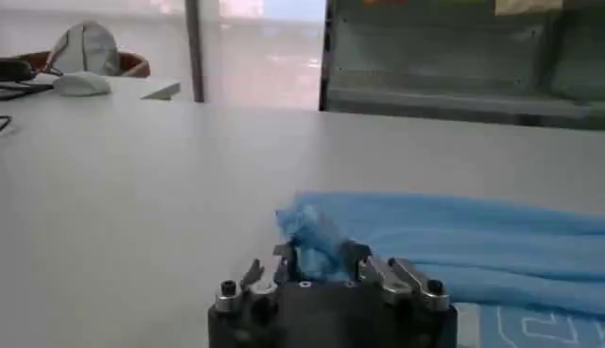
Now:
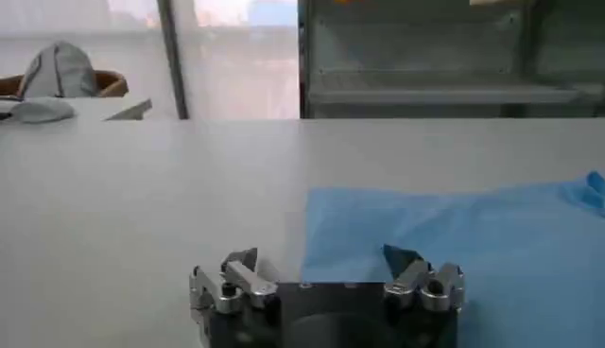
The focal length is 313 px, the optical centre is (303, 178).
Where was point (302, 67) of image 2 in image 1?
[324, 63]
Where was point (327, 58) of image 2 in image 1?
[347, 56]
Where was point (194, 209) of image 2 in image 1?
[238, 184]
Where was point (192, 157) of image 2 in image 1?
[229, 138]
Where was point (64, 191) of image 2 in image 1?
[116, 159]
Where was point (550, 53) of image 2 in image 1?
[569, 68]
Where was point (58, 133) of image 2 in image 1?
[98, 107]
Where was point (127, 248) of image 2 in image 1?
[183, 212]
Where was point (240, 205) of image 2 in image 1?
[281, 184]
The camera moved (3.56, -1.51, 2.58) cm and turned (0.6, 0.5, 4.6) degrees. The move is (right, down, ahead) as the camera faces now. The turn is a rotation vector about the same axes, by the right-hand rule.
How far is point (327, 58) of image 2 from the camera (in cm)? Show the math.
In image 1: (347, 56)
Lens distortion: small
With the camera's turn undone = (347, 56) rotated by (-0.6, -0.5, -4.6) degrees = (334, 57)
Shift in x = 334 - 327 = 7 px, too small to triangulate
Estimated depth ≈ 135.4 cm
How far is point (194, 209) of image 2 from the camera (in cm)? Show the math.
In image 1: (238, 184)
Lens distortion: small
With the camera's turn undone = (238, 184) rotated by (-0.6, -0.5, -4.6) degrees = (236, 193)
Shift in x = 236 - 194 = 42 px
Pixels from centre = 236 - 303 = -67 px
Depth = (focal length * move right - pixels from centre * move ahead) / shift = (313 * 3.56 - (-67) * 2.58) / 42 = (1114.28 - (-172.86)) / 42 = 1287.14 / 42 = 30.6 cm
